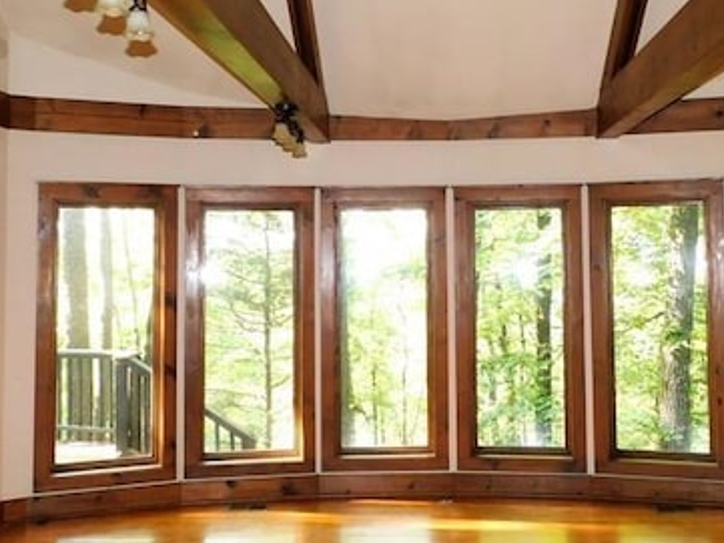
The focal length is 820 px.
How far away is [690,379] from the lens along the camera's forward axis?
18.2ft

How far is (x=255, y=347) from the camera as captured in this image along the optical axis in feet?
19.3

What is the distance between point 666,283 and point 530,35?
6.45 ft

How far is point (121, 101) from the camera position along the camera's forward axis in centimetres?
554

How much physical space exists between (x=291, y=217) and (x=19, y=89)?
6.52 feet

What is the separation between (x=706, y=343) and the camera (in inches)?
216

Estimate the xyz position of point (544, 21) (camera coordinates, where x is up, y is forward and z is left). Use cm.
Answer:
(157, 497, -114)

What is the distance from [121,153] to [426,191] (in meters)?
2.13

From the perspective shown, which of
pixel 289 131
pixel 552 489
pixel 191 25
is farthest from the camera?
pixel 552 489

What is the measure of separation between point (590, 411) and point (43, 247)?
3867 mm

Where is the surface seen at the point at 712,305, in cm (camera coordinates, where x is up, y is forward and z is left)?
(-23, 542, -236)

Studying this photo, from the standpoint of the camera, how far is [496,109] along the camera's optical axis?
18.9ft

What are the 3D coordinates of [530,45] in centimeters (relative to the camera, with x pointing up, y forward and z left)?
(147, 517, -109)

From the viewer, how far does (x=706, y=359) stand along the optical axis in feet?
18.0

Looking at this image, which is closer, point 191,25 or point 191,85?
point 191,25

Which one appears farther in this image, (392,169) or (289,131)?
(392,169)

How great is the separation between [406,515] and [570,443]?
1.30 m

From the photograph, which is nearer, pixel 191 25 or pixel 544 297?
pixel 191 25

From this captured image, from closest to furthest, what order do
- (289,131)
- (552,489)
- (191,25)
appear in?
(191,25) < (289,131) < (552,489)

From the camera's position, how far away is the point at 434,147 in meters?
5.88

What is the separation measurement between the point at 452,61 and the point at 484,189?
99 cm

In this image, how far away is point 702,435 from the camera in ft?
18.2

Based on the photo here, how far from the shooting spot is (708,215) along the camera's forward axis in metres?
5.44
